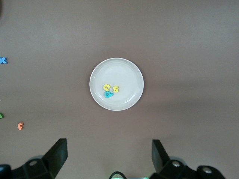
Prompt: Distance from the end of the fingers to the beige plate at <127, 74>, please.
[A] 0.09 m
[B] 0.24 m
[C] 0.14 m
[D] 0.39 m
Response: D

